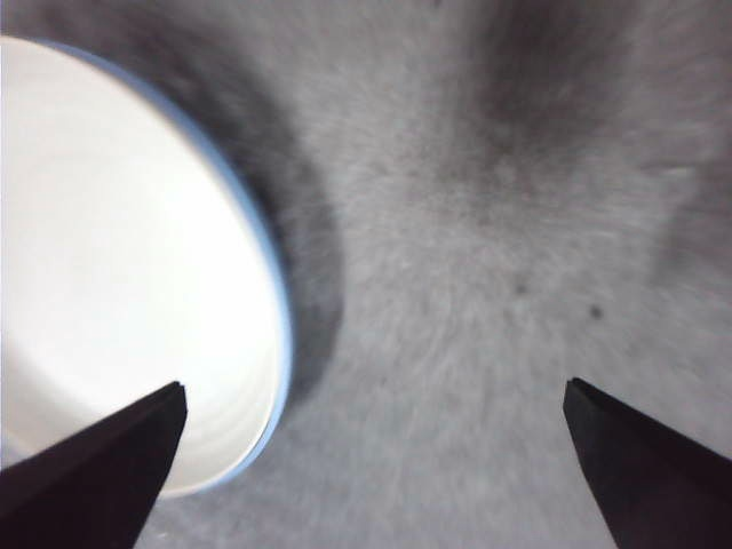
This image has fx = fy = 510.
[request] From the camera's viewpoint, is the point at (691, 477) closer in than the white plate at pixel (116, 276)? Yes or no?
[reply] yes
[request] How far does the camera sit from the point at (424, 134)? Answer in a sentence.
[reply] The range from the camera to the point at (424, 134) is 17 centimetres.
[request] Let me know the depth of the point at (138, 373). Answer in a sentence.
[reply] The camera is separated from the point at (138, 373) by 25 centimetres.
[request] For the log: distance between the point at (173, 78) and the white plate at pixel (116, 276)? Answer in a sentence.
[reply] The segment joining the point at (173, 78) and the white plate at pixel (116, 276) has a length of 9 centimetres.
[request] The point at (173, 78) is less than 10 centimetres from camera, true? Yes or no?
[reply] no
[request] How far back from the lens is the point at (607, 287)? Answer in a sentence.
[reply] From the lens, the point at (607, 287) is about 16 centimetres away.
